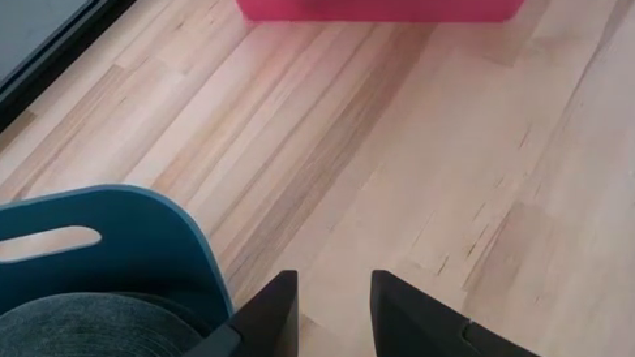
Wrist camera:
How far is the pink bin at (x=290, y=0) laterally from where the fingertips are? Say it as you would aloud. left by two centimetres
The pink bin: still ahead of the fingertips after they advance 45 centimetres in the direction they face? (Y/N) N
